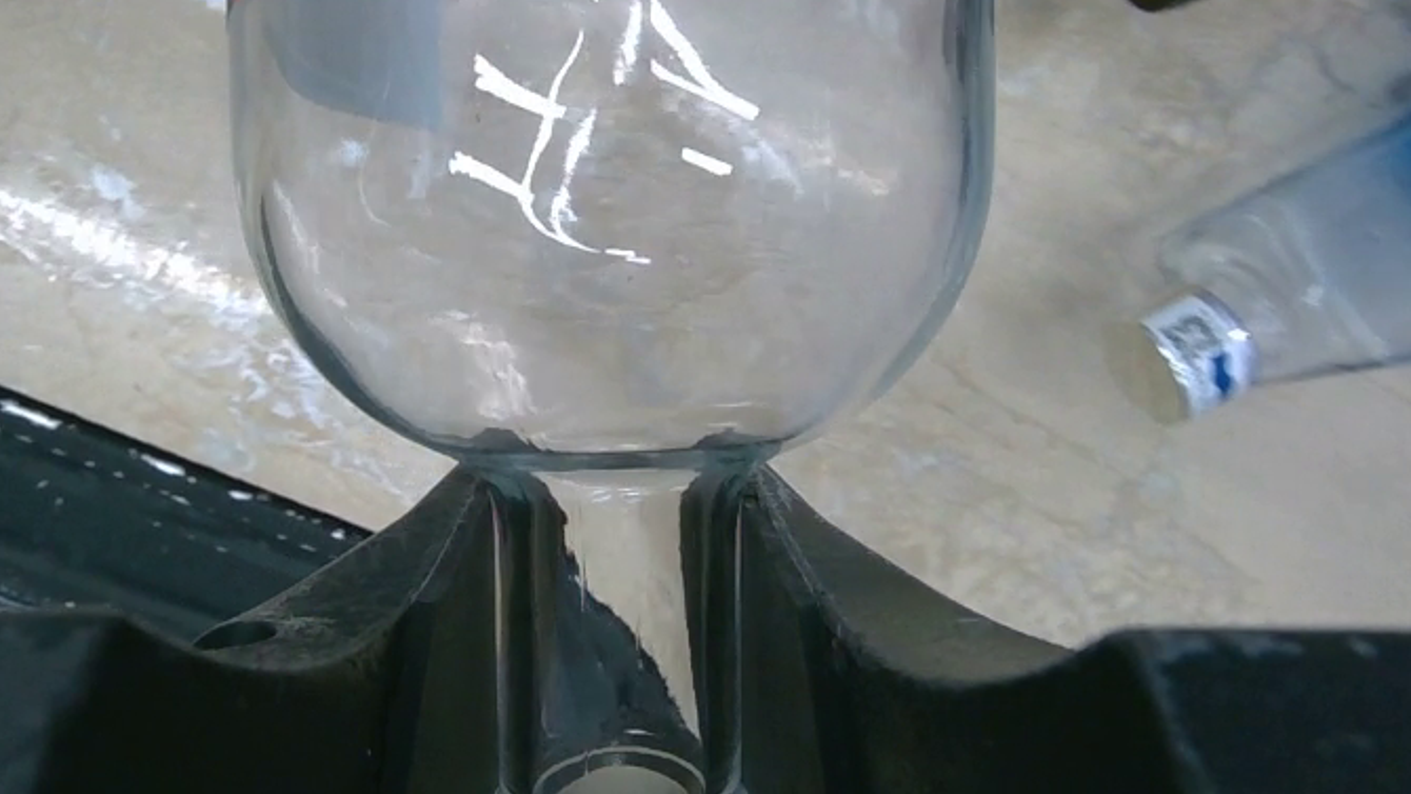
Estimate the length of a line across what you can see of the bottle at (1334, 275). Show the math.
Physical span ≈ 5.6 cm
Opposite edges: (1285, 177), (1379, 365)
Span in the image = √((1379 − 1285)² + (365 − 177)²) = 210 px
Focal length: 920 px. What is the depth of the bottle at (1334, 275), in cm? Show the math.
Depth = focal length × physical span / span in the image = 920 × 5.6 / 210 = 24.5 cm
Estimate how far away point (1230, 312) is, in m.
0.24
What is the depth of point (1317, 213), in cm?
23.9
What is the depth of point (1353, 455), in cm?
31.9
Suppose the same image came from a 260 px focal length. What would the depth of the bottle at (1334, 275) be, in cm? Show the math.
Depth = focal length × physical span / span in the image = 260 × 5.6 / 210 = 6.9 cm
